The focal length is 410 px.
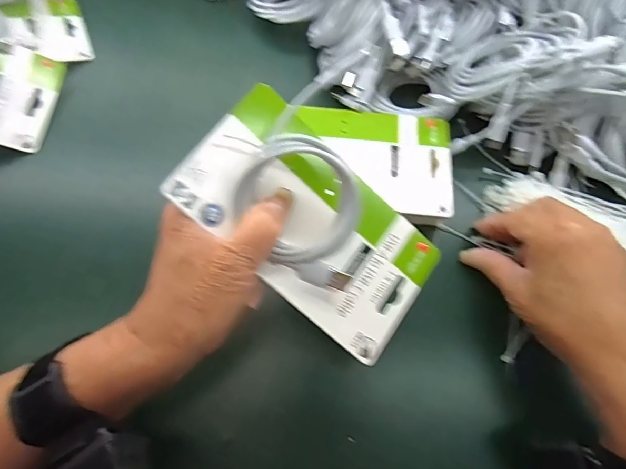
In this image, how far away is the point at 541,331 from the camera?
0.295m

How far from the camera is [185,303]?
24.1 cm

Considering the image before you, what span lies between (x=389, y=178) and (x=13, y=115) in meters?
0.361

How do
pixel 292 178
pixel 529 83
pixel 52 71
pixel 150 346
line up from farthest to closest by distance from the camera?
pixel 52 71 > pixel 529 83 > pixel 292 178 > pixel 150 346

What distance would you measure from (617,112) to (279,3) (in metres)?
0.338

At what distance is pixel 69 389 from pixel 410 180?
11.53 inches

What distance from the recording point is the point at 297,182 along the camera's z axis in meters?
0.281

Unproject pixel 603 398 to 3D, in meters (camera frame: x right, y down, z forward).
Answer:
(0.177, 0.099, 0.266)

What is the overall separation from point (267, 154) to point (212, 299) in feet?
0.305

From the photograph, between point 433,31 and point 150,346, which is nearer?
point 150,346

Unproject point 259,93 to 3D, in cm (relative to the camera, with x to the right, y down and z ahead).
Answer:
(-3.6, -9.4, 26.7)

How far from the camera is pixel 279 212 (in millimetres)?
262

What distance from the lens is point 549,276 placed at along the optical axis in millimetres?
292

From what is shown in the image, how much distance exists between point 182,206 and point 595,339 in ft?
0.879

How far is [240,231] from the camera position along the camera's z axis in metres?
0.250

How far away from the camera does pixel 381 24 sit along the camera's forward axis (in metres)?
0.353

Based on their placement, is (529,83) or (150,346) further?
(529,83)

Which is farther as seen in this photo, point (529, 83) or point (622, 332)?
point (529, 83)

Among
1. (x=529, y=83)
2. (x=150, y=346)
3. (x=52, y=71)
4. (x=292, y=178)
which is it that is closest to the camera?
(x=150, y=346)

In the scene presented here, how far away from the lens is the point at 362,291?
29.1 centimetres

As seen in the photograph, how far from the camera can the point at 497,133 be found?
14.17 inches

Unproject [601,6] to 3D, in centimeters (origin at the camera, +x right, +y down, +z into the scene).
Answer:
(25.7, -20.5, 36.5)

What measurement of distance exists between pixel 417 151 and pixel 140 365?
0.916 ft
